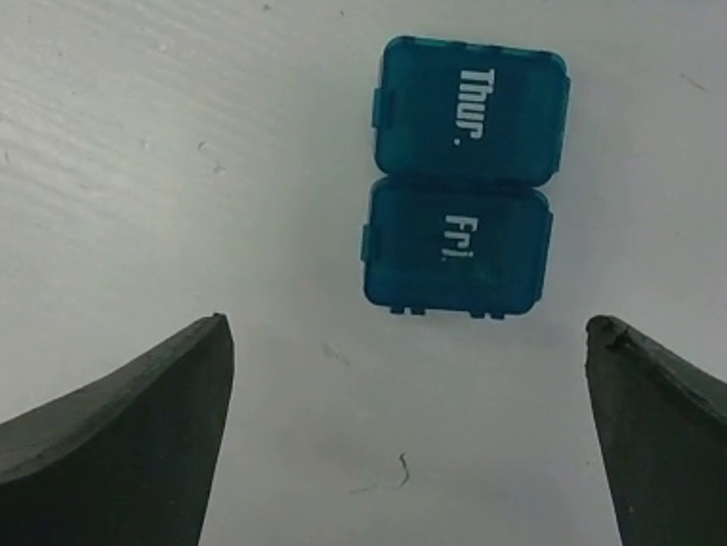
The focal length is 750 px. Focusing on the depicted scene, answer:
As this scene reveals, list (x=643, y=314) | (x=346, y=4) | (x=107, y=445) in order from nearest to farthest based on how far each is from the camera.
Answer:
(x=107, y=445)
(x=346, y=4)
(x=643, y=314)

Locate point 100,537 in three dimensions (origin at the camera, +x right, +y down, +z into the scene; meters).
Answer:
(-0.031, 0.032, 0.092)

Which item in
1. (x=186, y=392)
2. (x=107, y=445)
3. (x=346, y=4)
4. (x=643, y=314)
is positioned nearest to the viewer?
(x=107, y=445)

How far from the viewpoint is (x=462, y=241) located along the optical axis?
6.20 inches

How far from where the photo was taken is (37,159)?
0.567 ft

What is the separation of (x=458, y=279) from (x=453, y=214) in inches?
0.56

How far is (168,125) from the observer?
0.172 metres

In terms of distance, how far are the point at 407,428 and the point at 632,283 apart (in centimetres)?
6.9

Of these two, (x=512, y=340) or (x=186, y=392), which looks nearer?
(x=186, y=392)

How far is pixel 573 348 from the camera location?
0.191 meters

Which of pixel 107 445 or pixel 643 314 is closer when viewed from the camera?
pixel 107 445

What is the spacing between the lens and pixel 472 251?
6.22 inches

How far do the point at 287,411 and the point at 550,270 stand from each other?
7.6 cm

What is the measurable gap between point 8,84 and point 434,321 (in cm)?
11.2

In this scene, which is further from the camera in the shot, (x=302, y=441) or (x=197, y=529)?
(x=302, y=441)

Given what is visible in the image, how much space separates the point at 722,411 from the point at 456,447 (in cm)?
11.1

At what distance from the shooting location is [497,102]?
15.0 cm

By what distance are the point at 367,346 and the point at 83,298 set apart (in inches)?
2.71

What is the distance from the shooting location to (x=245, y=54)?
16.8 cm

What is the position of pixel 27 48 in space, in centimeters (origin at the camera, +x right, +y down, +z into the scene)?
(-7.3, -4.9, 16.6)

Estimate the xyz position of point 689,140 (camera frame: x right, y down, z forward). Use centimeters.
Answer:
(8.1, -3.3, 17.8)

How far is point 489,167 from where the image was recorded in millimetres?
153

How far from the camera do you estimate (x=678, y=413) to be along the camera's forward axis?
3.80 inches
